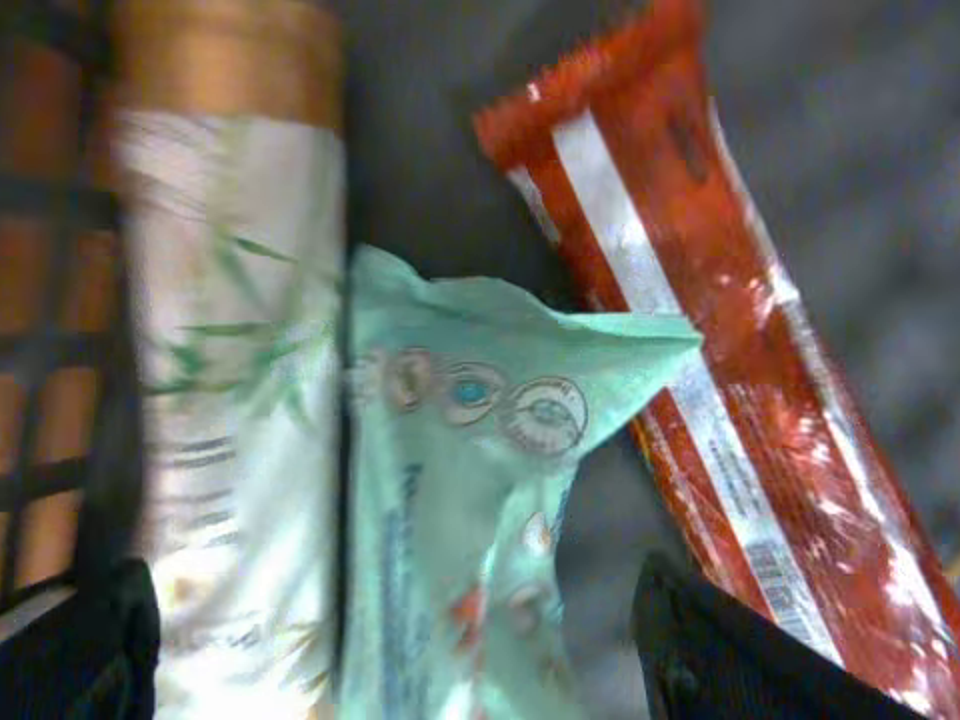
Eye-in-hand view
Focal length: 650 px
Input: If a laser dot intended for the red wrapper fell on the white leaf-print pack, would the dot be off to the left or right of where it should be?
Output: Left.
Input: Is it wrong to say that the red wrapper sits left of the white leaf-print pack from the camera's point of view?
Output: Yes.
